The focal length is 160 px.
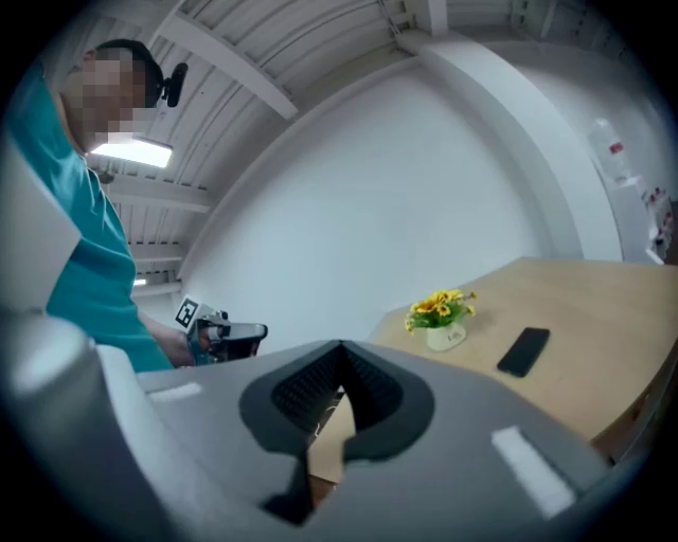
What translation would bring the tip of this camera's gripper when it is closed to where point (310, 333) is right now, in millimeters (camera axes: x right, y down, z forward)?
(-262, 552, 1271)

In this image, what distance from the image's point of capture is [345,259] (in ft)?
3.857

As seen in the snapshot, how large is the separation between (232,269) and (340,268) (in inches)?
59.66

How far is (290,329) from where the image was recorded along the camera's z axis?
4.839 ft

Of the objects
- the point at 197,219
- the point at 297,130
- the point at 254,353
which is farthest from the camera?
the point at 197,219

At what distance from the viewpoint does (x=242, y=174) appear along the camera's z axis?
1504mm

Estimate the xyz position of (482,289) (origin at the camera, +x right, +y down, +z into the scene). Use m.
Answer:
(0.707, 0.110, 0.640)

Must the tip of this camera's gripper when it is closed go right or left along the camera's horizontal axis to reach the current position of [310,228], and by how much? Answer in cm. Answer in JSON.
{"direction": "left", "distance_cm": 23.6}

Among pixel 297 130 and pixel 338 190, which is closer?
pixel 338 190

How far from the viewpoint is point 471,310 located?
1.248ft

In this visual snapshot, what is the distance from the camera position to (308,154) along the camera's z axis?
123.5 cm

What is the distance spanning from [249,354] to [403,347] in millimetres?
511

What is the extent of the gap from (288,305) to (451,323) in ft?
4.416

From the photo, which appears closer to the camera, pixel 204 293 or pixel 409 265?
pixel 409 265

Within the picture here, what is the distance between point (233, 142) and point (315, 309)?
2.103 m

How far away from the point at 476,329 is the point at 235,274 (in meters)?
2.235

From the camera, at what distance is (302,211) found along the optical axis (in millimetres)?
1301

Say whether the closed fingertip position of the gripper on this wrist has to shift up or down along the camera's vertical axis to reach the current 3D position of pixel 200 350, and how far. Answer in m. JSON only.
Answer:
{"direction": "down", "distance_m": 0.097}

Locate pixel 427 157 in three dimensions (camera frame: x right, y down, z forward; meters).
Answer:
(0.584, -0.743, 0.872)

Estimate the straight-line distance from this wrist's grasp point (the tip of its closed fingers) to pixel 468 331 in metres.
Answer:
0.549

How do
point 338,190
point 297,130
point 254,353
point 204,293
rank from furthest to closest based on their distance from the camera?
point 204,293 > point 297,130 > point 338,190 > point 254,353

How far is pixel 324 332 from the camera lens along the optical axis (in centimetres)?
131.4

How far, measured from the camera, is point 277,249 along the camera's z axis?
1.454 m

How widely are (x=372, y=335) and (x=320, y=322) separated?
17.78 inches

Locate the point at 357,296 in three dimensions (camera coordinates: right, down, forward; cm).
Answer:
(12.5, 21.7, 116.1)

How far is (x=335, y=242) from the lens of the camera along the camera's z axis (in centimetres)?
119.8

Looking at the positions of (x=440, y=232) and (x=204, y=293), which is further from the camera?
(x=204, y=293)
